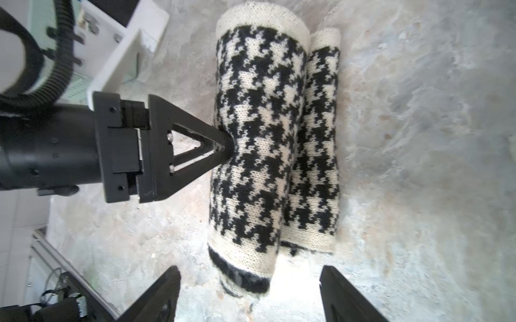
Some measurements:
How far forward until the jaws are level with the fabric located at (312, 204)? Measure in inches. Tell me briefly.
Close to 3.5 inches.
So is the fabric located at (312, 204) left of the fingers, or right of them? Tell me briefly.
right
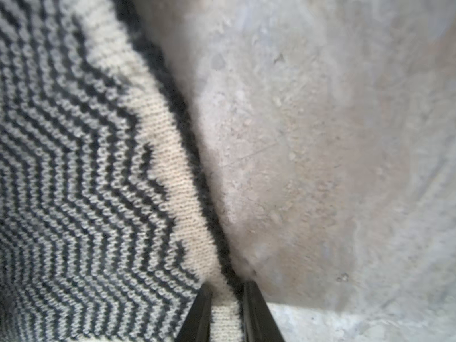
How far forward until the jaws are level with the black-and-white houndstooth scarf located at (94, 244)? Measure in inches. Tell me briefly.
Close to 0.3 inches.
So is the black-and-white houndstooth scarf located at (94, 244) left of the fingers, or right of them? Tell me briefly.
left
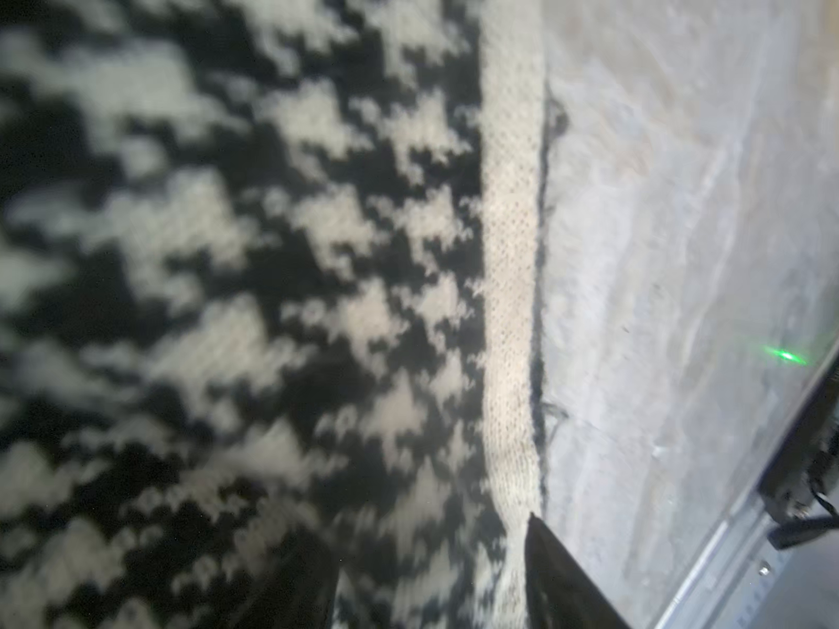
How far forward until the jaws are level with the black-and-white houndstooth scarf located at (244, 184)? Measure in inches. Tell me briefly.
Close to 0.6 inches.
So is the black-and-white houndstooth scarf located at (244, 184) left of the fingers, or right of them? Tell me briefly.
left
